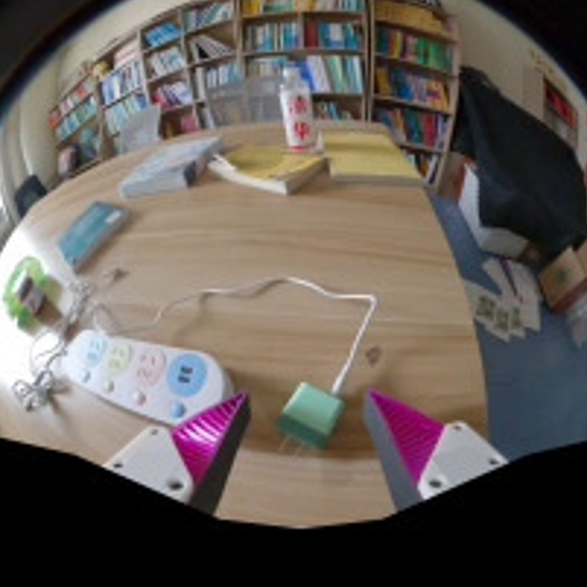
* **depth to pixel (363, 483):** 16.3 cm
* **pixel (354, 258) camera distance:** 31.3 cm
* **camera depth of pixel (421, 258):** 30.8 cm
* **deeper of pixel (430, 360) and pixel (489, 293):** pixel (489, 293)
* **depth reading for pixel (232, 351):** 24.8 cm
* **pixel (299, 401) depth value:** 18.8 cm
